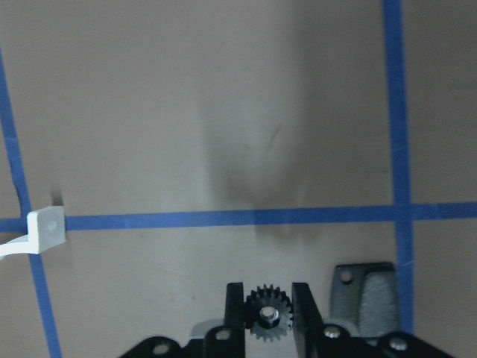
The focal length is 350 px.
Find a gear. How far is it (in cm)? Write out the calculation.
Pixel: (269, 311)
Endpoints: (269, 288), (269, 338)
Size in the image = 338 - 288 = 50 px
Physical size ≈ 2.0 cm
Depth = focal length × physical size / size in the image = 350 × 2.0 / 50 = 14.0 cm
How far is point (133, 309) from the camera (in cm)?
23.6
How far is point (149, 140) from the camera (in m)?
0.213
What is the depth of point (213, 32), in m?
0.197
